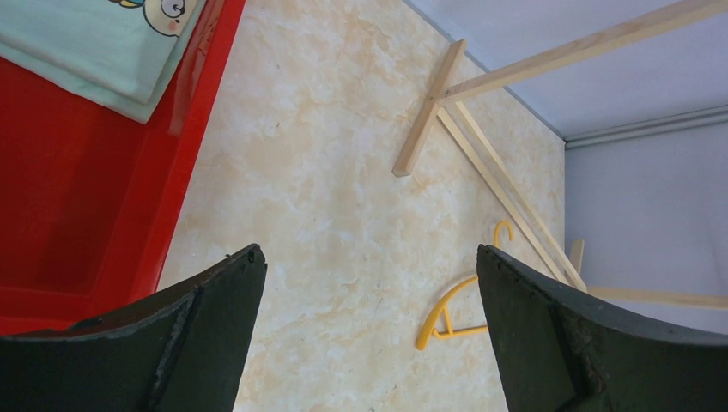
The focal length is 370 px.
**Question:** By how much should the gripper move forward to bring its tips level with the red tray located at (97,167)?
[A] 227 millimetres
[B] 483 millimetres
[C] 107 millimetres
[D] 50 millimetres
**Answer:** C

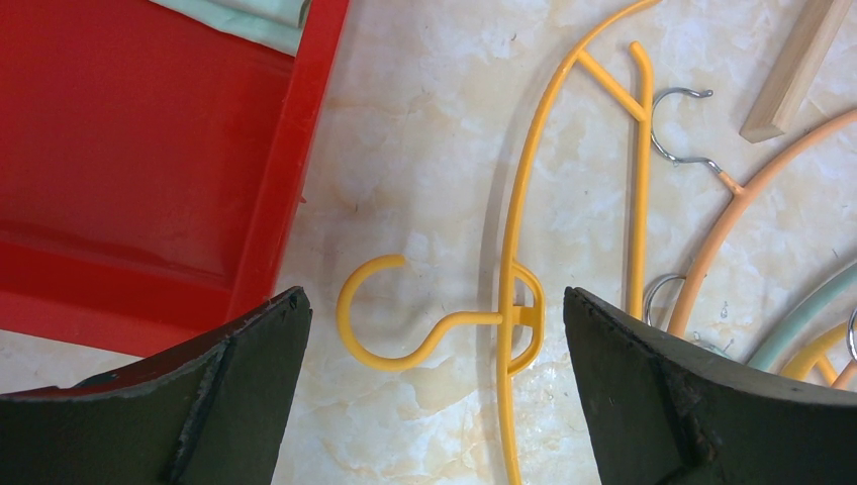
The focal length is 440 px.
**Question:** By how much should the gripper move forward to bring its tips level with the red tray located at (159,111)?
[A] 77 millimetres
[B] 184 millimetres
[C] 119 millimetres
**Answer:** C

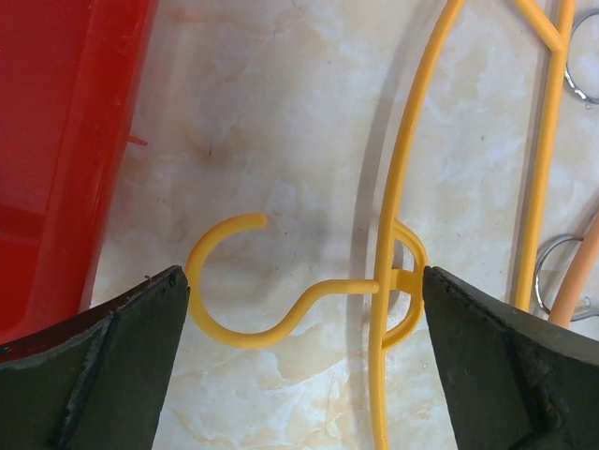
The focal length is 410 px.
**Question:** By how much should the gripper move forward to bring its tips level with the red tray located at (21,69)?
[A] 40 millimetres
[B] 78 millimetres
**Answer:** B

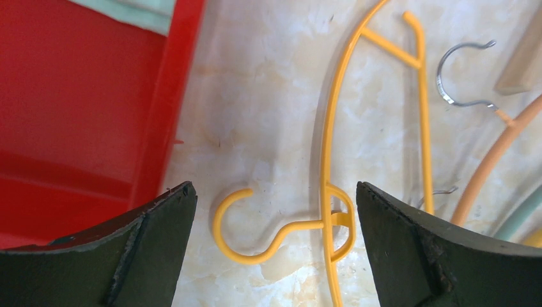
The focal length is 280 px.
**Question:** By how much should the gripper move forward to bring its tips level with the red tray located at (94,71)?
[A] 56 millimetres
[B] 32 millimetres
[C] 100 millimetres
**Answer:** C

